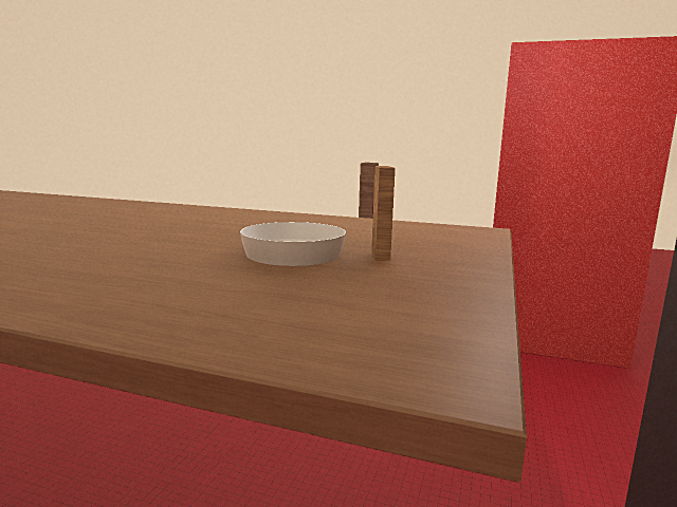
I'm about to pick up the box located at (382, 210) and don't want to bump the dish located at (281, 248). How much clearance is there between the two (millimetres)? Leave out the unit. 34
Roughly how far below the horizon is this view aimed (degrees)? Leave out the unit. 13
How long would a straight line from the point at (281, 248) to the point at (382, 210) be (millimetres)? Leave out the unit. 128
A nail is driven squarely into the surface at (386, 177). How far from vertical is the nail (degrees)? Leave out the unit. 90
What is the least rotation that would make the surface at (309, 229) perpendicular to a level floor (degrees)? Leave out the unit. 11
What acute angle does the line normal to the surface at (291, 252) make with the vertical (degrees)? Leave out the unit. 77
